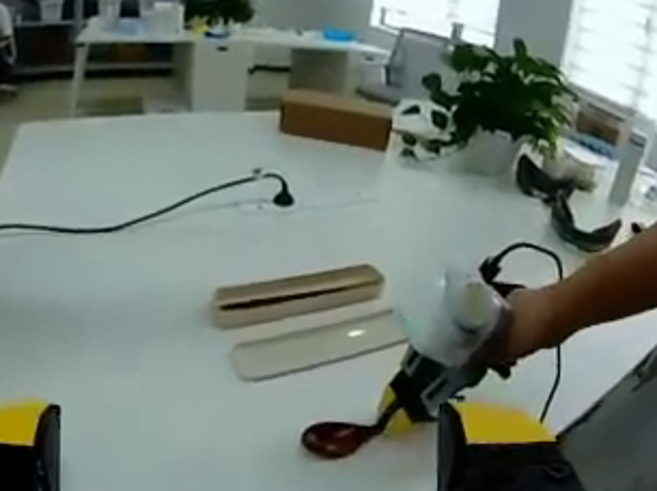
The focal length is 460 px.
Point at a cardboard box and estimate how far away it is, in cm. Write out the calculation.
Pixel: (311, 115)
Edges: (280, 108), (391, 128)
Span in the image = sqrt((391 - 280)^2 + (128 - 108)^2) = 113 px
Real span: about 30.1 cm
Depth = focal length * real span / span in the image = 460 * 30.1 / 113 = 122.5 cm
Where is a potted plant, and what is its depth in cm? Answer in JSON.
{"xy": [507, 100], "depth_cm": 104.5}
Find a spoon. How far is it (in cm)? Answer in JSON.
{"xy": [330, 442], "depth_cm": 37.9}
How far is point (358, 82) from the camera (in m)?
3.727
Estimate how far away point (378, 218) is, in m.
0.835
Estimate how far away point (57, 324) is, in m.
0.500
